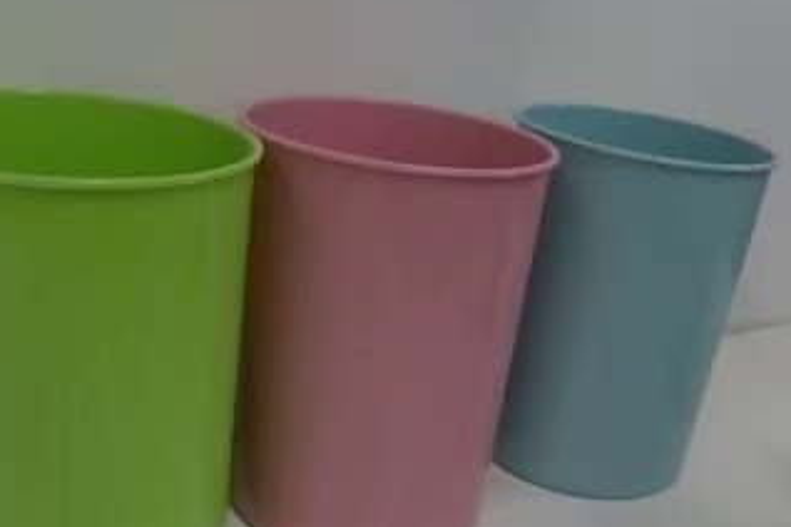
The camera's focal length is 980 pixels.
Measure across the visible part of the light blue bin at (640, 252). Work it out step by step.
Physical span ~ 26.5 cm
Opposite edges: (610, 495), (648, 114)
Span in pixels = sqrt((648 - 610)**2 + (495 - 114)**2) = 383 px
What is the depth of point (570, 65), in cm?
68.4
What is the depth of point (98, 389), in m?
0.39
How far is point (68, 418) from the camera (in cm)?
38.7
